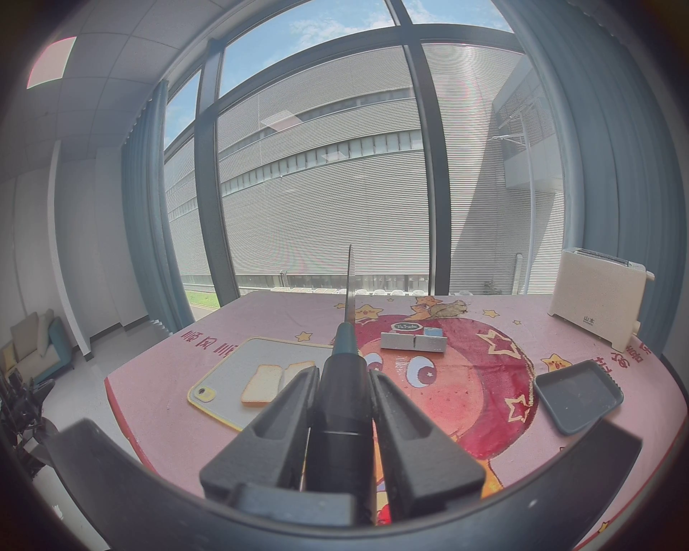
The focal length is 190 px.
**From this vantage point, how far off is the point at <446, 209>?
(A) 63 centimeters
(B) 101 centimeters**
A

**Measure how far the point at <226, 329> and the point at <434, 203> are from each other.
(A) 81 centimeters
(B) 47 centimeters
(C) 138 centimeters
(D) 236 centimeters**
A

**Can you tell how far the point at <401, 266> is from the camera?
(A) 45 centimeters
(B) 90 centimeters**
B

**How far from the camera would you say the point at <388, 302> is?
(A) 34 centimeters
(B) 50 centimeters
(C) 15 centimeters
(D) 23 centimeters**
B

**camera to the point at <429, 253> distance pls
(A) 82 centimeters
(B) 17 centimeters
(C) 29 centimeters
(D) 49 centimeters**
A

**What's the as-the-crow-flies distance from the point at <388, 302> to the point at <446, 209>?
(A) 44 centimeters
(B) 26 centimeters**
A

**Tell me if the point at <226, 329> is beyond 26 centimeters from the camera.
(A) No
(B) Yes**
B

